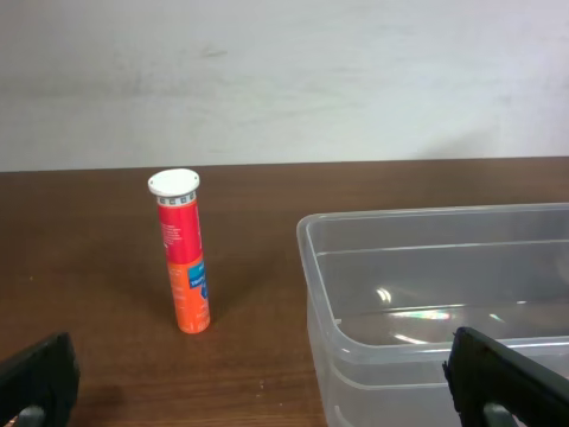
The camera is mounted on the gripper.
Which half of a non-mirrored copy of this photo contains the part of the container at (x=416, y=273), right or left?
Right
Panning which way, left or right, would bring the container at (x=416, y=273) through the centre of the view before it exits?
Right
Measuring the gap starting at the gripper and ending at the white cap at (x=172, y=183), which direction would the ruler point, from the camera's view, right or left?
Left
